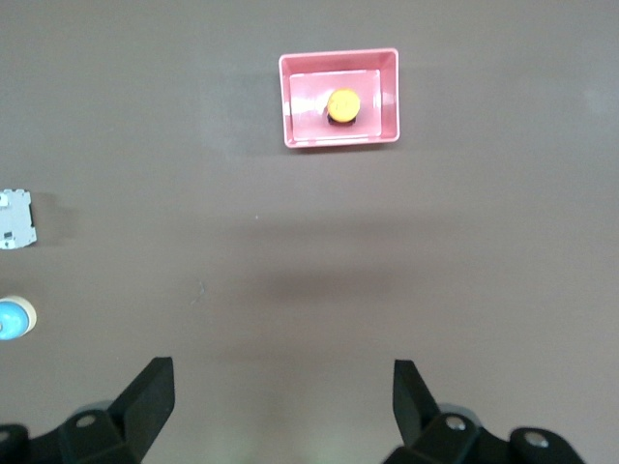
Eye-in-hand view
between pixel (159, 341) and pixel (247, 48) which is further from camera pixel (159, 341)
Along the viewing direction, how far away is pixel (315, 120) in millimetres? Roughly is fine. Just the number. 527
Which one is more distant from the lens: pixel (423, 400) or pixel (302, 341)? pixel (302, 341)
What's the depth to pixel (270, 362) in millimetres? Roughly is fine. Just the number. 602
